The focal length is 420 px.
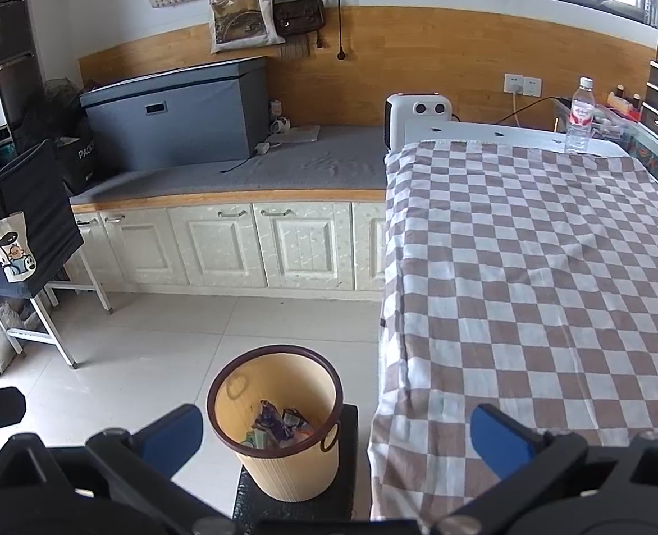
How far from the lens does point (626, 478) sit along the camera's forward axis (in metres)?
0.058

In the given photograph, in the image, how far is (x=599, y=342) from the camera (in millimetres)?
439

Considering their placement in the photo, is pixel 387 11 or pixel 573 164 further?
pixel 387 11

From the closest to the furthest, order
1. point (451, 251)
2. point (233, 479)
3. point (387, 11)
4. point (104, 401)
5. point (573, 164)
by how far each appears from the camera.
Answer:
1. point (451, 251)
2. point (573, 164)
3. point (233, 479)
4. point (104, 401)
5. point (387, 11)

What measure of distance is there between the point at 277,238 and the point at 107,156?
85.9cm

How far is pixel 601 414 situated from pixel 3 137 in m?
2.144

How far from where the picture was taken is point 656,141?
1.110 metres

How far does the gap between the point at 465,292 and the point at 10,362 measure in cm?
191.8

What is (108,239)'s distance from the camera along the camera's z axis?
1.601 metres

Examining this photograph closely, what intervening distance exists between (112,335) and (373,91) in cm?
150.0

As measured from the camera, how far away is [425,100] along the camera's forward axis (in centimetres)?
132.1

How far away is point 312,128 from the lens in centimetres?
173.7

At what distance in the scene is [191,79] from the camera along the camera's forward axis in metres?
1.362

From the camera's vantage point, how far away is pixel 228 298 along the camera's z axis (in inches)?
67.14

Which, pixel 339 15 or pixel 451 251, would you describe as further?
pixel 339 15

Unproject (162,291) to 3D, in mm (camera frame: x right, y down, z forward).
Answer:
(-736, 96, 1747)

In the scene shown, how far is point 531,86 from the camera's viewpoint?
1.521 meters

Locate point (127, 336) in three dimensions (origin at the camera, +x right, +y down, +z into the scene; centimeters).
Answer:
(-83.4, 26.9, 156.5)

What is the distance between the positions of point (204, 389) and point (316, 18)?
1453 mm

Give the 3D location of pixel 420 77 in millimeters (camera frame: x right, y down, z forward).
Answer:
(376, -802, 1599)

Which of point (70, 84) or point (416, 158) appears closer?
point (416, 158)

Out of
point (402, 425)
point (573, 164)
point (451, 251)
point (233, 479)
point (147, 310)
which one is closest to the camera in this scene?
point (402, 425)

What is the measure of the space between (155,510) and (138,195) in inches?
60.98
